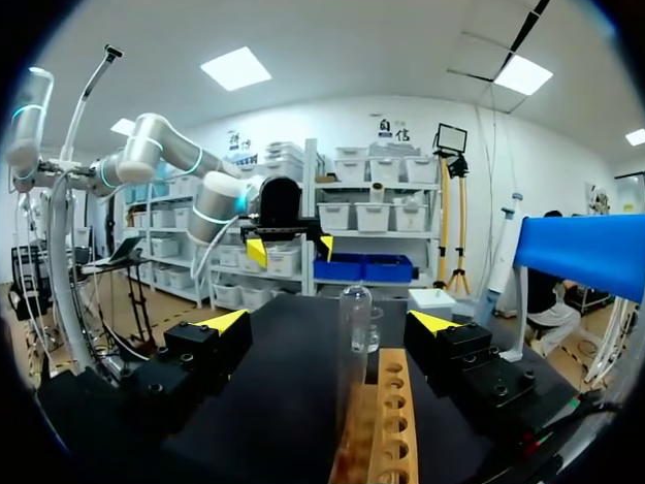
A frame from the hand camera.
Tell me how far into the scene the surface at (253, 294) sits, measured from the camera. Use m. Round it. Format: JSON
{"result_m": 2.10}

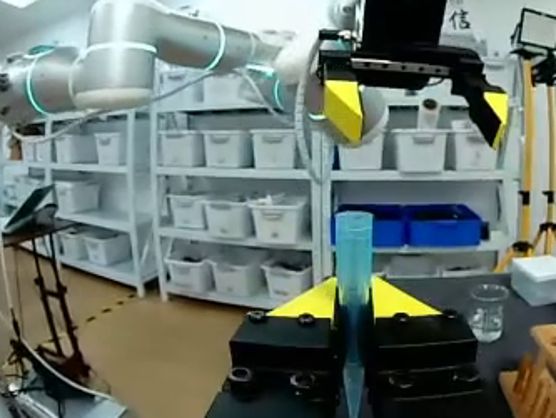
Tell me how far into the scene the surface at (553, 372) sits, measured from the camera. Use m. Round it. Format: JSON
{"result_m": 0.30}

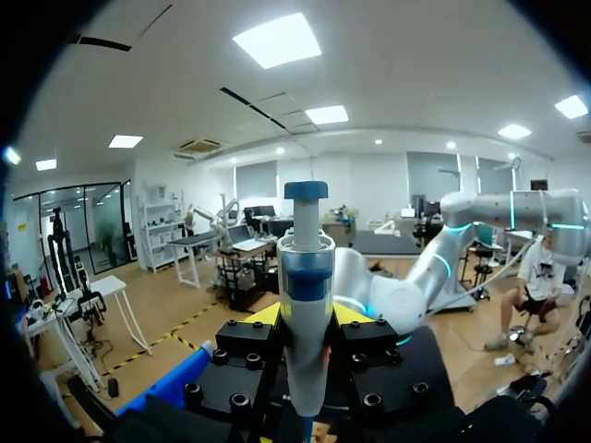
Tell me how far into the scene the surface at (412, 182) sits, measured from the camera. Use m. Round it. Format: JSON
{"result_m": 4.51}

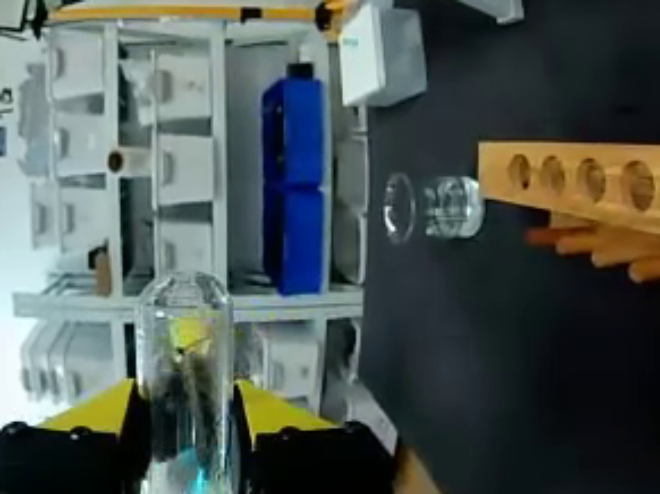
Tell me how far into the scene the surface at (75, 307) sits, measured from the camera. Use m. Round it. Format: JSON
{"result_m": 1.73}

